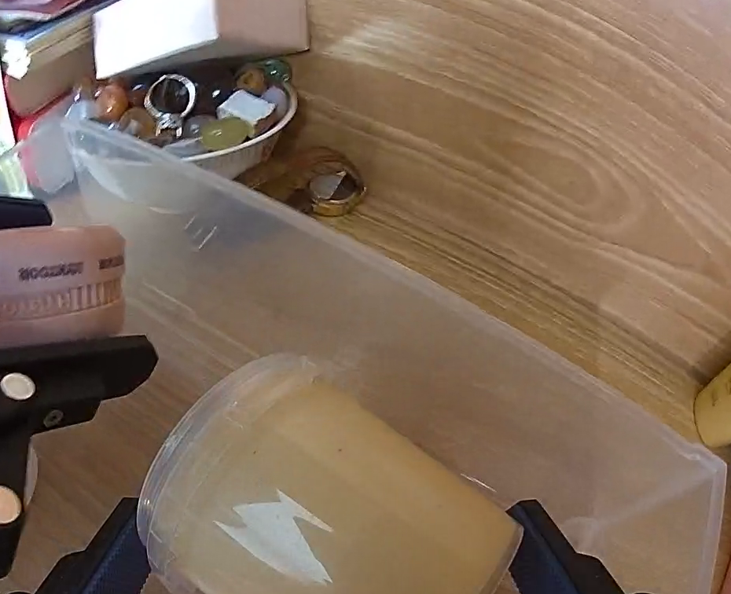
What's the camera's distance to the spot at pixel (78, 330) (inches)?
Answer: approximately 3.9 inches
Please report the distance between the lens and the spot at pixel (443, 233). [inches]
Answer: approximately 10.3 inches
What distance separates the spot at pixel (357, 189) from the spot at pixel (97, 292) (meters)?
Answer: approximately 0.171 meters
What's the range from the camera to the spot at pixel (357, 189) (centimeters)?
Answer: approximately 25.4 centimeters
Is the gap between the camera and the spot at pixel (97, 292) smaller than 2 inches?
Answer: no
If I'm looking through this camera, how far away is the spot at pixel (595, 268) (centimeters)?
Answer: approximately 23.9 centimeters
